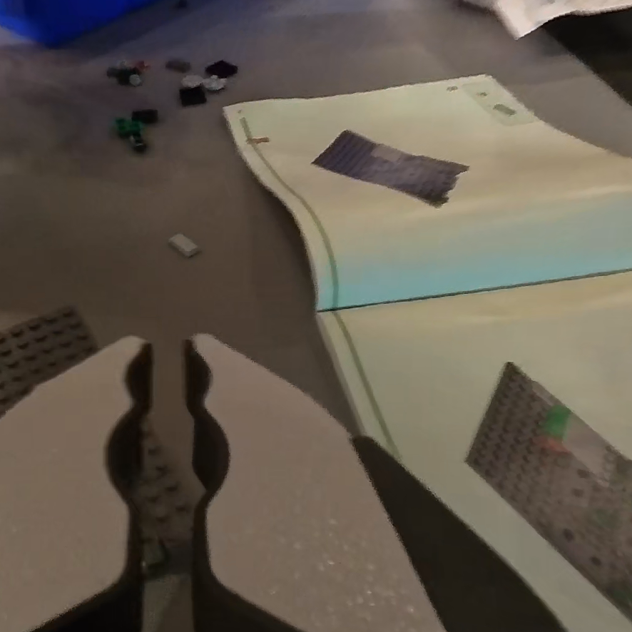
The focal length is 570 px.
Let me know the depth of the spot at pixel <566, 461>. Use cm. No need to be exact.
23 cm
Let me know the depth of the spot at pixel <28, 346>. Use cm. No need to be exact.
23 cm
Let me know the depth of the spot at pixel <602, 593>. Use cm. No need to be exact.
20 cm
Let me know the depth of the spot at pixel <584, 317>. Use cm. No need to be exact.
28 cm
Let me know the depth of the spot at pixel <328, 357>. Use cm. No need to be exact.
25 cm
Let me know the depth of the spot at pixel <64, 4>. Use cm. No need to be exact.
41 cm
